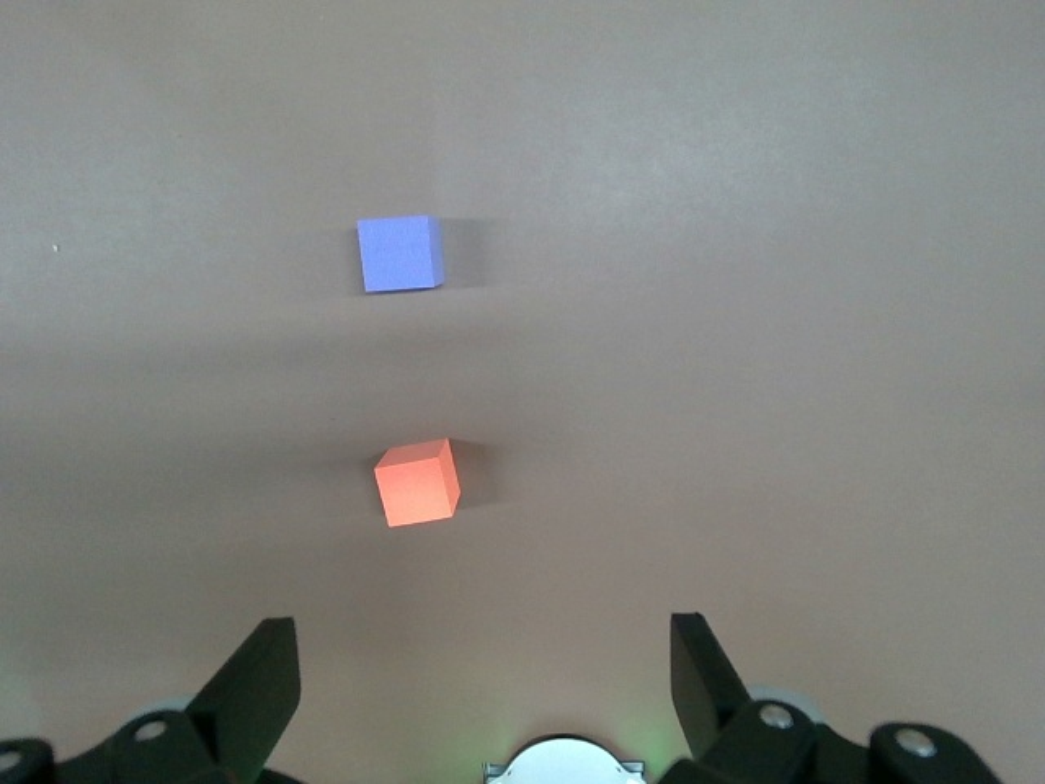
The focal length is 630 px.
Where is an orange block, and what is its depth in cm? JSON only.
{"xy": [415, 474], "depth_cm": 58.5}
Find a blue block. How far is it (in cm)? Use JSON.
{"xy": [400, 249], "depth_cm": 53.0}
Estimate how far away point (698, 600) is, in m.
0.676
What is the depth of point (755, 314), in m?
0.598
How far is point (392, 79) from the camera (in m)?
0.554
